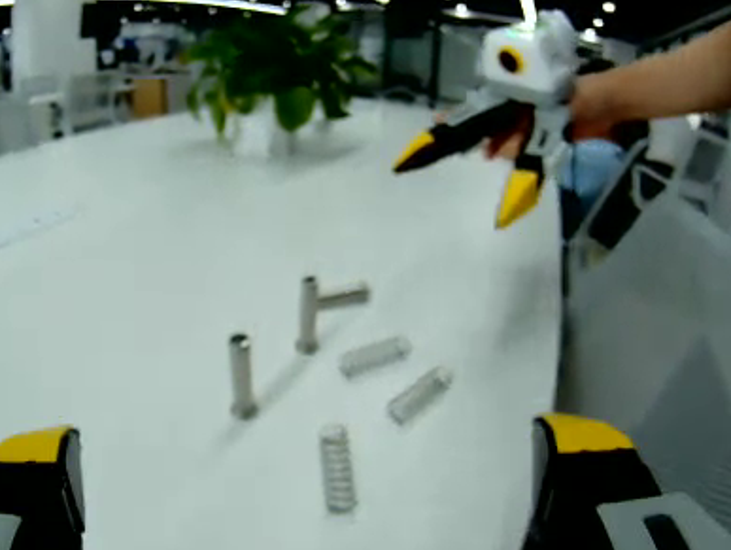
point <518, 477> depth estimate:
0.206 metres
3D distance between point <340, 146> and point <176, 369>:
0.725 metres
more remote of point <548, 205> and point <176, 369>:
Point <548, 205>
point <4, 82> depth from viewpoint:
3.397 metres
